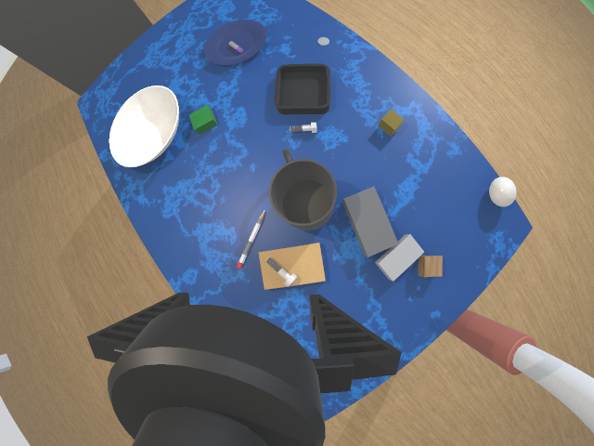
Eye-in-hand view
Measured from the camera, the block at pixel [369, 221] is 42.1 centimeters away.
A straight line from the bolt at pixel [281, 272] to the block at pixel [369, 221] would be 16.2 centimeters long.
From the viewpoint of this photo, the surface at [116, 249] is 129.6 centimeters away.
The z-distance from the camera to the pencil at pixel [251, 241] is 46.3 centimeters.
From the viewpoint of this photo, the mug at pixel [303, 192] is 46.6 centimeters away.
